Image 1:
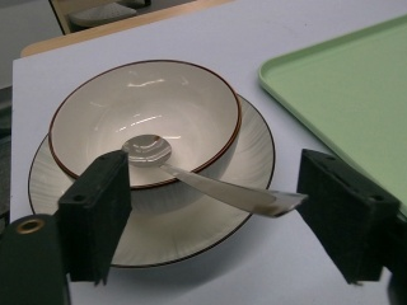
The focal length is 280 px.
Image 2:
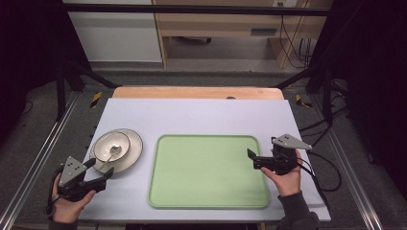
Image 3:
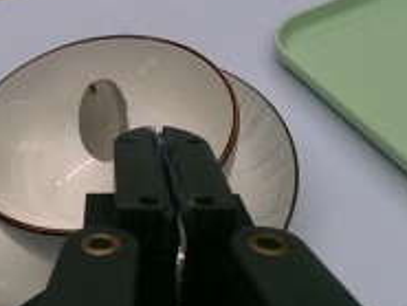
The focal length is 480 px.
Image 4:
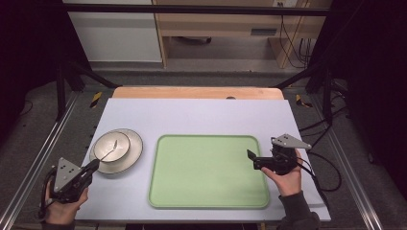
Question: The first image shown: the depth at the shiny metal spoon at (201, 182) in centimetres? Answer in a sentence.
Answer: I'd say 9.5cm.

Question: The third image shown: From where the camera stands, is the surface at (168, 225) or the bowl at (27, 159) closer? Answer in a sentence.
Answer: The surface at (168, 225) is nearer the lens.

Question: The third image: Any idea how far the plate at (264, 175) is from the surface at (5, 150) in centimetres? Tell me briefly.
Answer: Around 12.3cm, point to point.

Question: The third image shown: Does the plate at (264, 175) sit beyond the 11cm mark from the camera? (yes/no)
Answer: yes

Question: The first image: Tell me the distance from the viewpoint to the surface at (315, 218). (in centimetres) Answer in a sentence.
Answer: It's 9.1cm away.

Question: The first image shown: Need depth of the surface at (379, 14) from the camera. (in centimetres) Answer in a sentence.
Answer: It's roughly 39.4cm from the lens.

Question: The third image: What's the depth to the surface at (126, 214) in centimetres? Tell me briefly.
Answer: 8.1cm or so.

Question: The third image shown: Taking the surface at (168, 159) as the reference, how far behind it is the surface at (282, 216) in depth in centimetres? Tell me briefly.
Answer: 10.4cm farther.

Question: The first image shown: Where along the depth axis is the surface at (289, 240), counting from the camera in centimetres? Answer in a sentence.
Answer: I'd say 18.4cm.

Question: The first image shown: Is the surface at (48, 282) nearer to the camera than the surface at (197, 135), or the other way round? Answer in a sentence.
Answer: The surface at (48, 282) is the nearer one.

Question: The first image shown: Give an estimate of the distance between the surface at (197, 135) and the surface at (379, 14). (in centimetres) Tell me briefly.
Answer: About 35.7cm.

